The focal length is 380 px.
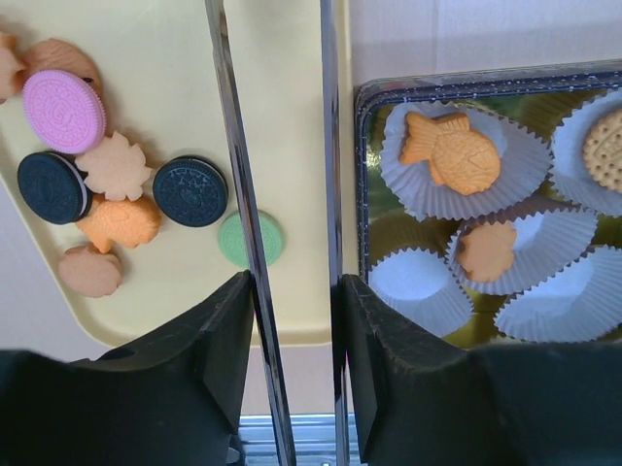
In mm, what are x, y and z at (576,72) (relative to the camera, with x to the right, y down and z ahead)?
(115, -73, 165)

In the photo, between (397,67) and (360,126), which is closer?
(360,126)

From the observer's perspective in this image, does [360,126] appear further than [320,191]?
No

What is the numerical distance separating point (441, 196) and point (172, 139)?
16.4 cm

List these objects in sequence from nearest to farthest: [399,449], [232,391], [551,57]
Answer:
[399,449], [232,391], [551,57]

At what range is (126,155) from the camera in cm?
22.5

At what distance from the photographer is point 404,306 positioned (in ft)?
0.895

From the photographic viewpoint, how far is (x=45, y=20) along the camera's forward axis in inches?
7.91

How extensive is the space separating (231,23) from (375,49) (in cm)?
7.7

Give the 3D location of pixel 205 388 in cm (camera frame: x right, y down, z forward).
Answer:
(-2.4, 3.3, 8.3)

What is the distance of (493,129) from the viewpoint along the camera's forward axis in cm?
19.8

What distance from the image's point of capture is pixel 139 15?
0.197 m

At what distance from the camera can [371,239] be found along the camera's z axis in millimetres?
233

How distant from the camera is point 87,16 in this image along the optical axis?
0.199m

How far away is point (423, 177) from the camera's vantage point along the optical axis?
21.9 centimetres

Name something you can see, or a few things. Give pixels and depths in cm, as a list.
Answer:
- cookies (190, 192): 23.5 cm

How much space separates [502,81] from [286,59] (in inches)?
4.29

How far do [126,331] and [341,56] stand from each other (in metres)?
0.271
